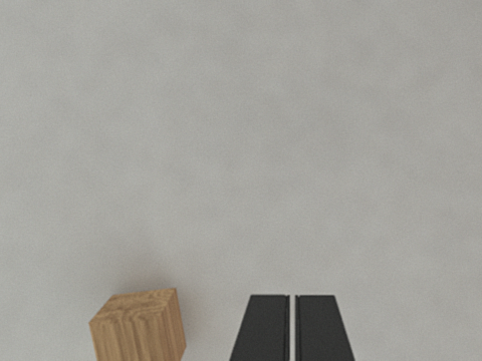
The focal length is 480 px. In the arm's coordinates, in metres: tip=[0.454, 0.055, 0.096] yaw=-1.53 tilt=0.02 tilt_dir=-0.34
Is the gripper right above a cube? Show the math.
Cube: pixel (140, 327)
Going straight down, the gripper lands at: (291, 218)
Error right in the image ≈ -0.059 m
Error up in the image ≈ -0.036 m
Image right, in the arm's axes = (cos(yaw), sin(yaw)) = (cos(-1.53), sin(-1.53)) = (0.041, -0.999)
Image up, in the arm's axes = (-sin(yaw), cos(yaw)) = (0.999, 0.041)
Move = error right × image right + error up × image up = -0.059 × (0.041, -0.999) + (-0.036) × (0.999, 0.041) = (-0.038, 0.057) m
Goal = tip + move = (0.454, 0.055) + (-0.038, 0.057) = (0.416, 0.112) m
Distance to move = √((-0.038)² + 0.057²) = 0.069 m
Lined up (within 0.02 m)? 0.069 ≥ 0.02, so no
